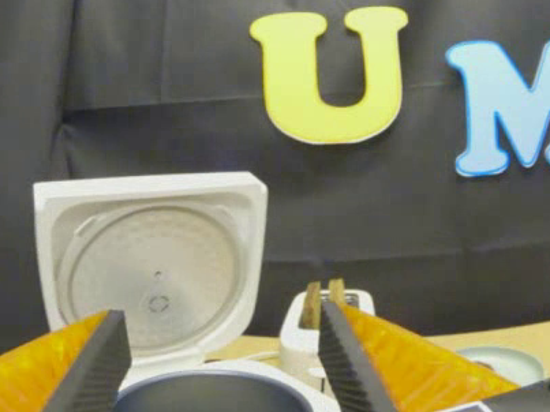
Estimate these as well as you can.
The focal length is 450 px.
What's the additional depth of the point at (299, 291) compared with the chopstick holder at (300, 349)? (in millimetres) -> 402 mm
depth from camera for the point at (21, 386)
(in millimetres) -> 93 mm
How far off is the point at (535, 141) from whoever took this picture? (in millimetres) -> 796 mm
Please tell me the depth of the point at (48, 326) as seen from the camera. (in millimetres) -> 989 mm
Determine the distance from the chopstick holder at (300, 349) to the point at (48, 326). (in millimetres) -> 743 mm
